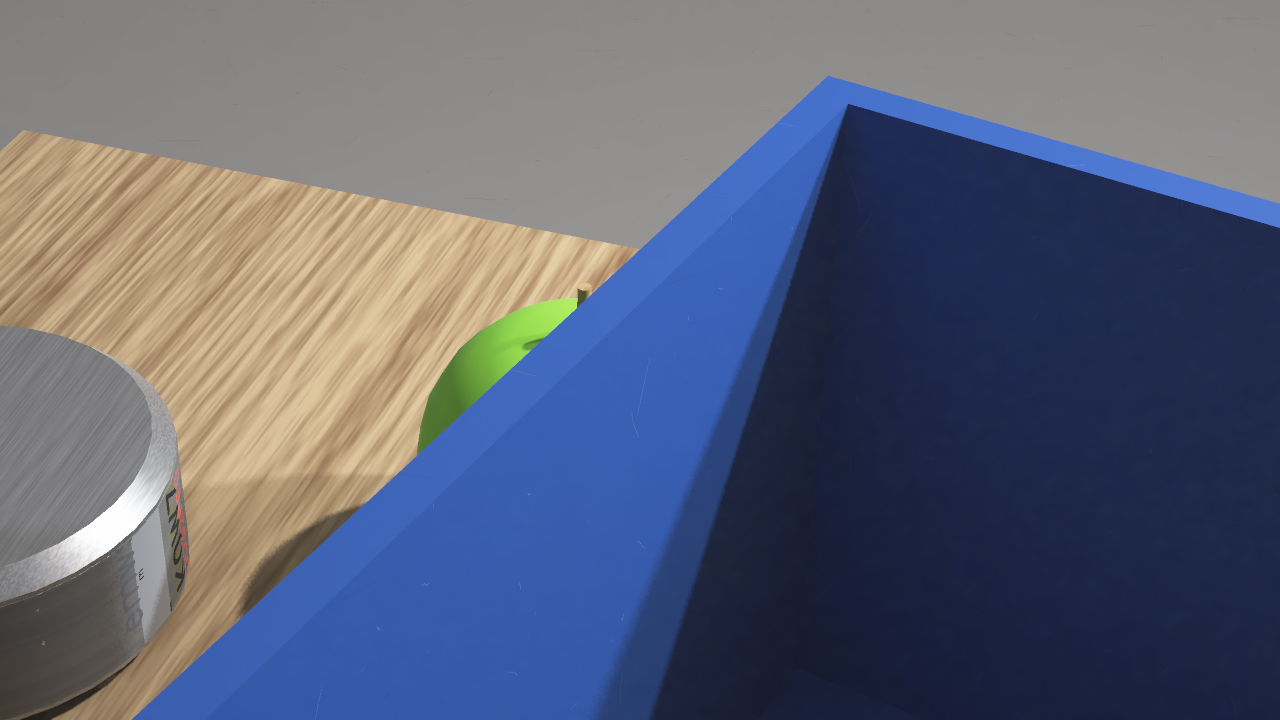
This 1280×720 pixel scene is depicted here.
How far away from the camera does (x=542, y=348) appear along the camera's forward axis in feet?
0.95

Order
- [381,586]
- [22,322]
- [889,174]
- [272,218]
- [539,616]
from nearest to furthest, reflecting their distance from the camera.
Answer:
[381,586]
[539,616]
[889,174]
[22,322]
[272,218]

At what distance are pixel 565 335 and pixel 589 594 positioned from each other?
0.139 feet

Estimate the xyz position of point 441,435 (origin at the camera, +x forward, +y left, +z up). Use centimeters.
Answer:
(27.4, 2.4, -0.9)

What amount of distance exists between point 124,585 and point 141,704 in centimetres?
2.3

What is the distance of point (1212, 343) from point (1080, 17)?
194.2 cm

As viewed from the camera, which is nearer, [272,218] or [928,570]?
[928,570]

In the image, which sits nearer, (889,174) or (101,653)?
(889,174)

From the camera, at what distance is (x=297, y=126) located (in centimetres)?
199.8

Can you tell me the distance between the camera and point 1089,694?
38.0 cm

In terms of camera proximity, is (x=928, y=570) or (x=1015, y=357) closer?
(x=1015, y=357)

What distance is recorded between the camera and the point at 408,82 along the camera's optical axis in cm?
207.0

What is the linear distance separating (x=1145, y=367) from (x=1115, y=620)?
1.96 inches

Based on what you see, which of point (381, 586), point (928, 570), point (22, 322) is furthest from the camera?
point (22, 322)

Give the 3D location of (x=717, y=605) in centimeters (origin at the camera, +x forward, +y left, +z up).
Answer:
(36.3, -1.2, -3.9)

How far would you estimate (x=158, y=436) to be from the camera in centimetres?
41.3

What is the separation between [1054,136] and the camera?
202.0 centimetres

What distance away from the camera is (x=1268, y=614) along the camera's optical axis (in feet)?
1.16

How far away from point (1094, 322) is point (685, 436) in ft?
0.22

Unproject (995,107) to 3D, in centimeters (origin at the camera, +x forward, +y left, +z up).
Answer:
(206.1, -32.5, 23.0)

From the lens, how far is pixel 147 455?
407mm

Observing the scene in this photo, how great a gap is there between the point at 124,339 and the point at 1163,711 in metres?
0.24

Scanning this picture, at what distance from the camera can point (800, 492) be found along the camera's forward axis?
383mm
